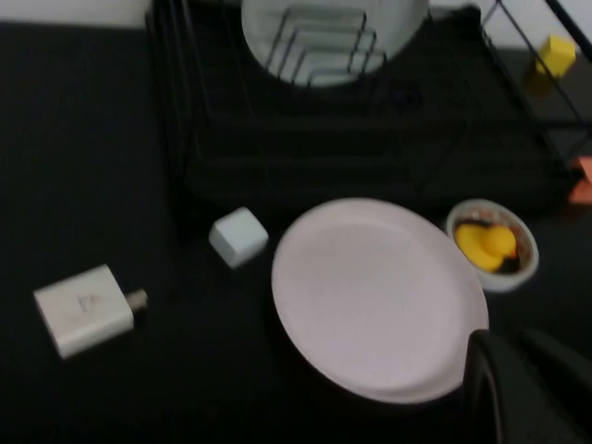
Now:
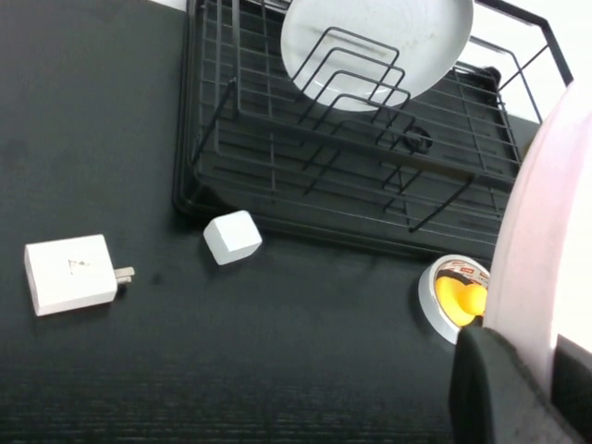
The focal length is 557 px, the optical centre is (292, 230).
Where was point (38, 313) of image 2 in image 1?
[62, 355]
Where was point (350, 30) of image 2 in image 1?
[309, 4]
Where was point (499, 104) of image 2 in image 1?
[486, 40]
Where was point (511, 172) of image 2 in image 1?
[513, 107]
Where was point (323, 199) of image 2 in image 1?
[321, 179]
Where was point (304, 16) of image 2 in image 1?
[261, 3]
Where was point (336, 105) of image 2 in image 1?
[314, 84]
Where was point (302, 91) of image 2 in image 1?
[278, 77]
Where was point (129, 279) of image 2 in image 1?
[143, 303]
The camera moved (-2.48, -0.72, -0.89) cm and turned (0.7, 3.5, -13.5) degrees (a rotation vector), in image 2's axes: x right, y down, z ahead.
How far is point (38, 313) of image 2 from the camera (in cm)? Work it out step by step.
In image 1: (62, 355)
Lens distortion: small
Without the rotation = (62, 355) rotated by (-0.7, -3.5, 13.5) degrees = (-4, 303)
Shift in x = -4 - 38 = -42 px
Pixels from centre = -4 - 292 = -296 px
Depth = (focal length * move right - pixels from centre * move ahead) / shift = (557 * (-2.48) - (-296) * (-0.89)) / (-42) = (-1381.36 - 263.44) / (-42) = -1644.8 / (-42) = 39.2 cm
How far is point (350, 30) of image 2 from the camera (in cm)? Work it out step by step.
In image 1: (309, 4)
Lens distortion: small
Without the rotation = (309, 4) rotated by (-0.7, -3.5, 13.5) degrees = (326, 19)
Shift in x = 326 - 350 = -24 px
Pixels from centre = 326 - 292 = 34 px
Depth = (focal length * move right - pixels from centre * move ahead) / shift = (557 * (-2.48) - 34 * (-0.89)) / (-24) = (-1381.36 - (-30.26)) / (-24) = -1351.1 / (-24) = 56.3 cm
